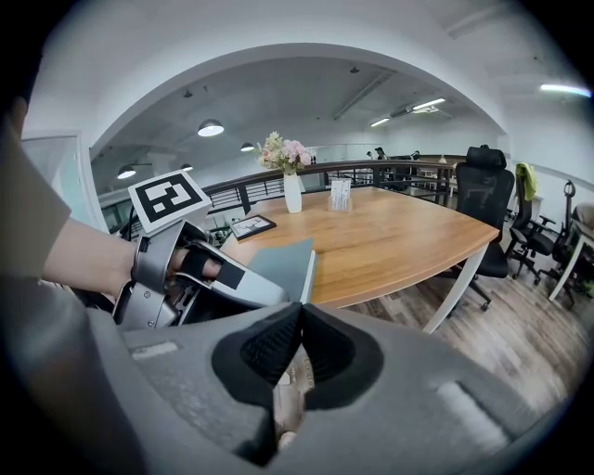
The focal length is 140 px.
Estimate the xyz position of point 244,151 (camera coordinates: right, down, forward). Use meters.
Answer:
(-2.008, -3.094, 4.623)

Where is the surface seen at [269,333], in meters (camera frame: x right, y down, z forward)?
(-0.015, 0.053, 0.065)

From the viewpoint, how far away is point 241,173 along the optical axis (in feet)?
16.734

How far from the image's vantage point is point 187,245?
11.3 cm

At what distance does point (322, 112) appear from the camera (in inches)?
165.73

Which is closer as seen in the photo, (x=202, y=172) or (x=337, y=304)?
(x=337, y=304)

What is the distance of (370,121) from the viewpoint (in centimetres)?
467.5

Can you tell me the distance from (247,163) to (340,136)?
400.2 centimetres

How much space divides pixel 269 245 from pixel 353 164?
114.6 centimetres

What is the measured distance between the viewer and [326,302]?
0.208 m

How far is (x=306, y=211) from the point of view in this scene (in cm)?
65.5

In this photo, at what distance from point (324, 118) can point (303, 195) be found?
18.038ft

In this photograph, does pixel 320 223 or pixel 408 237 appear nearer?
pixel 408 237

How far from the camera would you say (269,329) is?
66 mm

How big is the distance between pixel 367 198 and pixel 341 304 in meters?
0.733

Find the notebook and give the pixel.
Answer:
(284,260)

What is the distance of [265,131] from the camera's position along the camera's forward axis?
4390 millimetres
